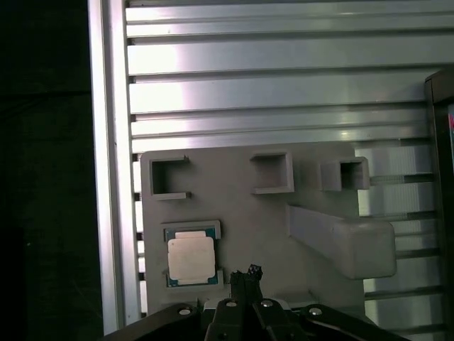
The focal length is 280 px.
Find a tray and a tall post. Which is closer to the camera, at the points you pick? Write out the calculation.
Tray: pixel (235, 184), depth ≈ 28.2 cm
Tall post: pixel (341, 245), depth ≈ 14.8 cm
Comparison: 14.8 < 28.2
Answer: tall post
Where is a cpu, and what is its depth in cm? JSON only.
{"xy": [189, 257], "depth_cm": 26.2}
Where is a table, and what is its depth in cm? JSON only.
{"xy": [284, 92], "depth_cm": 29.4}
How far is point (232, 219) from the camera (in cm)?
28.0
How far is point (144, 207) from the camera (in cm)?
27.9
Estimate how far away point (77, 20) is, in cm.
111.0
